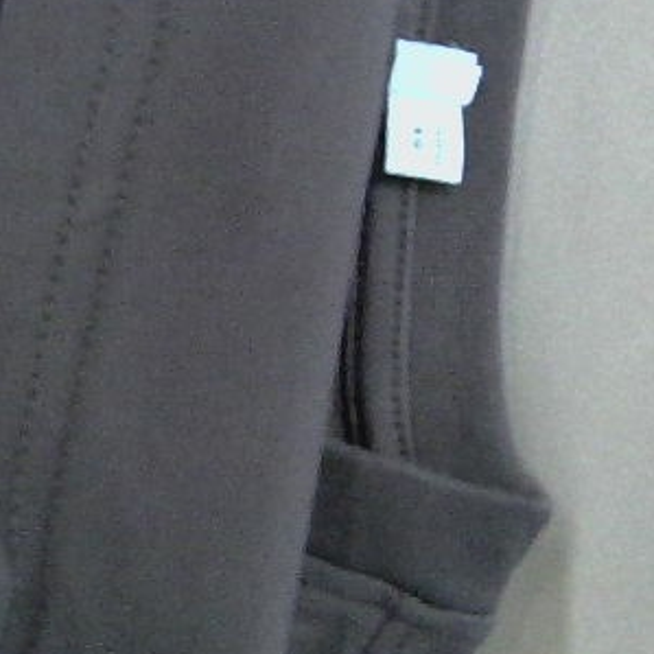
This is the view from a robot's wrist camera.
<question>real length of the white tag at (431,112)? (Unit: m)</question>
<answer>0.019</answer>
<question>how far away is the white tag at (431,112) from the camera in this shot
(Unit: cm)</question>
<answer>14.1</answer>
